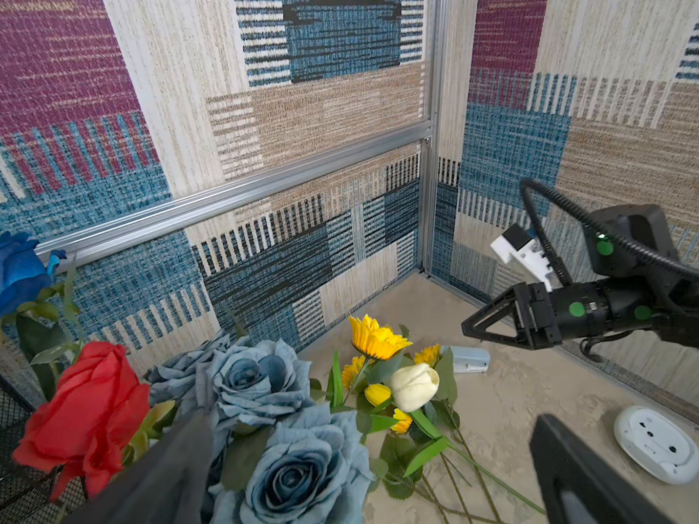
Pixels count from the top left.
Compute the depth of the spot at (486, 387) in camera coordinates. Estimated at 0.634 metres.
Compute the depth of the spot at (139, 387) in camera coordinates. Estimated at 0.234 metres.
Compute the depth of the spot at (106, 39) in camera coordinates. Estimated at 0.368 metres.
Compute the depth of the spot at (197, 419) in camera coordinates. Estimated at 0.096 metres.
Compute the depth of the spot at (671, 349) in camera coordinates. Estimated at 0.558 metres.
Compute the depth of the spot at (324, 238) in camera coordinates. Estimated at 0.704 metres.
